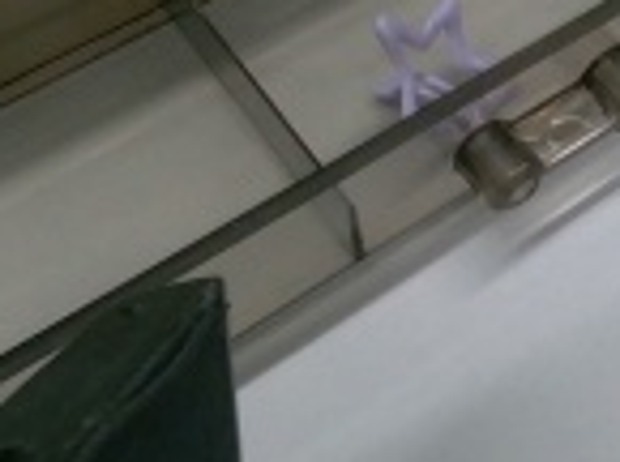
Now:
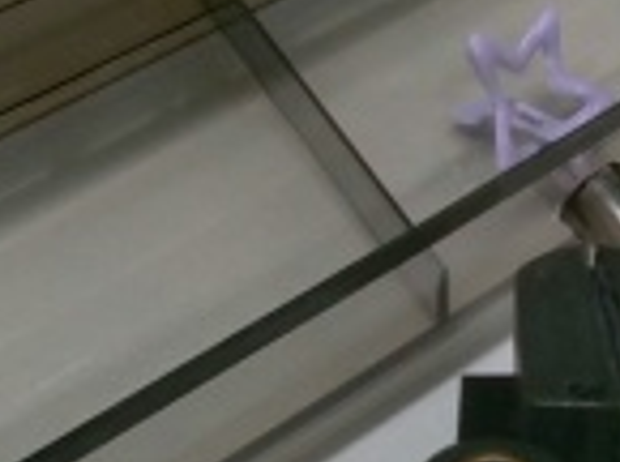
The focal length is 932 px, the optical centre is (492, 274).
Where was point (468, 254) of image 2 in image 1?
[374, 195]
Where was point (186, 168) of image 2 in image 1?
[144, 138]
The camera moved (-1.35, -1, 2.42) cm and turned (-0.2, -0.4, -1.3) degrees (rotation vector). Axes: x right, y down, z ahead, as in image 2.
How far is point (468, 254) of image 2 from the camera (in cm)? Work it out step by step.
Match in image 1: (374, 195)
Lens distortion: small
With the camera's turn undone = (374, 195) rotated by (0.2, 0.4, 1.3) degrees = (382, 189)
Parallax in x = 382 - 468 = -86 px
Pixels from centre = 382 - 492 = -110 px
Depth = (focal length * move right - pixels from centre * move ahead) / parallax = (932 * (-1.35) - (-110) * 2.42) / (-86) = (-1258.2 - (-266.2)) / (-86) = -992 / (-86) = 11.5 cm
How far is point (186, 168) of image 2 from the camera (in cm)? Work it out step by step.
Match in image 1: (144, 138)
Lens distortion: small
With the camera's turn undone = (144, 138) rotated by (0.2, 0.4, 1.3) degrees = (154, 127)
Parallax in y = 127 - 168 = -41 px
Pixels from centre = 127 - 274 = -147 px
Depth = (focal length * move down - pixels from centre * move ahead) / parallax = (932 * (-1) - (-147) * 2.42) / (-41) = (-932 - (-355.74)) / (-41) = -576.26 / (-41) = 14.1 cm
